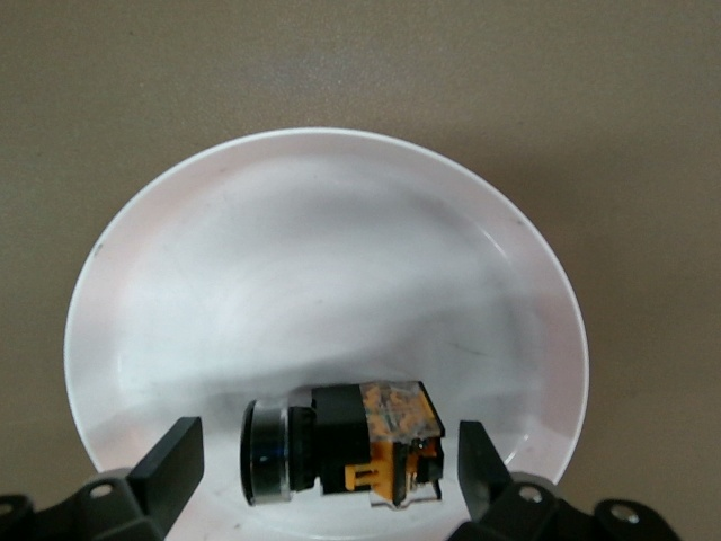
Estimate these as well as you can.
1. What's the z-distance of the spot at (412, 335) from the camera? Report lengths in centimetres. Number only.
16.8
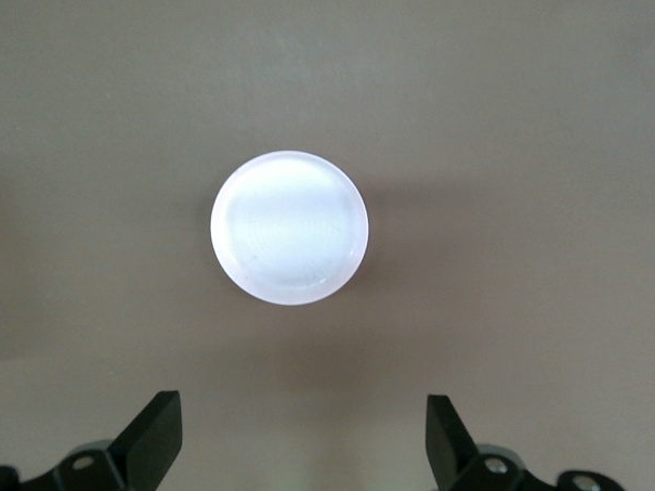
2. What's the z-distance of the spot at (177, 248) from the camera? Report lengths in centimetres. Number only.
51.8
